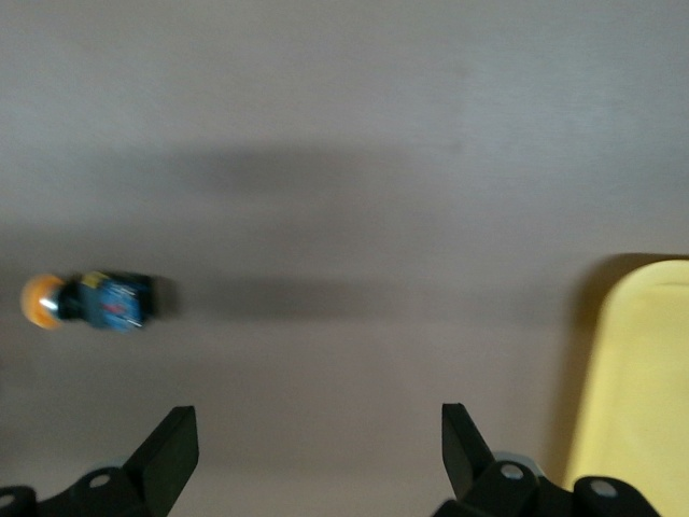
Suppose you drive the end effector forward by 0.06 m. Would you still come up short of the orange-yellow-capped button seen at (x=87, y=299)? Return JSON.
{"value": true}

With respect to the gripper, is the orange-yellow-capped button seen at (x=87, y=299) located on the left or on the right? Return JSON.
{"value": "left"}

